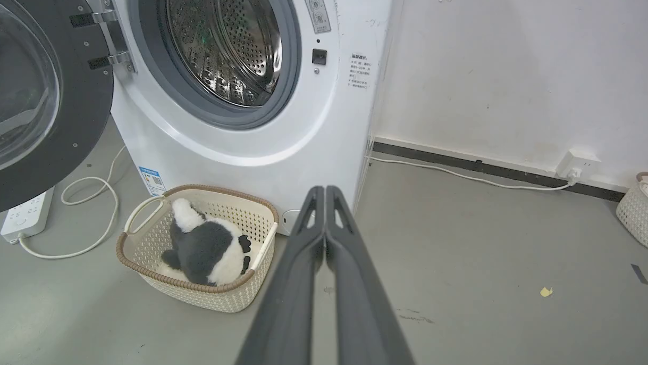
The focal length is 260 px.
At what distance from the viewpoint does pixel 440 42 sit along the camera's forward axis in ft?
2.559

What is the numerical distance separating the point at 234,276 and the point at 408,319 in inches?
15.42

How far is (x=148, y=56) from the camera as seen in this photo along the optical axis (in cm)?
49.1

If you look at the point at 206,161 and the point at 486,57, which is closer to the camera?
the point at 206,161

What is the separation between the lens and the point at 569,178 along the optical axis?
0.879 m

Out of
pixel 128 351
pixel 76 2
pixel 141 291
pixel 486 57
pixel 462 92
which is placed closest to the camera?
pixel 76 2

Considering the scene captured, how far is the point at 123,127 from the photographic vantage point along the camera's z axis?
616 mm

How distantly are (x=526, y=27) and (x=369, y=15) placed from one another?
0.652m

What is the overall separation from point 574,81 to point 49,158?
1.300 m

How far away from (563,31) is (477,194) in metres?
0.519

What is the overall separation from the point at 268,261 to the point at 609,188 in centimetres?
116.0

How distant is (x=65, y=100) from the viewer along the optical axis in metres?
0.437

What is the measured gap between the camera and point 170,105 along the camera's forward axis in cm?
55.1

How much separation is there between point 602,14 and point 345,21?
2.558 feet

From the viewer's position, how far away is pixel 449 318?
1.925 ft

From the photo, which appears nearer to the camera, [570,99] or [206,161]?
[206,161]

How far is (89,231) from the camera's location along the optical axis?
2.299ft

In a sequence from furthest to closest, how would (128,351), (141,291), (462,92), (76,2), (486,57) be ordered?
(462,92) > (486,57) > (141,291) > (128,351) > (76,2)

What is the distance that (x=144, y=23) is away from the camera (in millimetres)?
459

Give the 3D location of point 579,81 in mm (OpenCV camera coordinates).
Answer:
(743, -293, 740)

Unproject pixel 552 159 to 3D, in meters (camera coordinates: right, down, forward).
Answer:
(0.787, -0.080, 0.895)

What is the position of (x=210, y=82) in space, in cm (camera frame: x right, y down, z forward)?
(-25.9, -22.8, 58.3)

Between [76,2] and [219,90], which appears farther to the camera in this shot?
[219,90]
